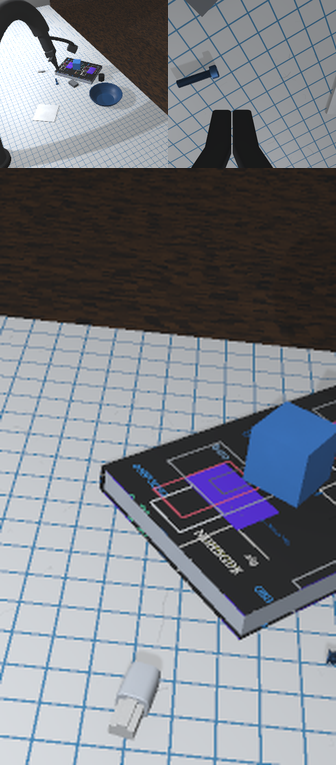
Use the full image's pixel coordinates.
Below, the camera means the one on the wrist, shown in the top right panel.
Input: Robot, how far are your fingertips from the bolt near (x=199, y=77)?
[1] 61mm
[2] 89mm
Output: [2] 89mm
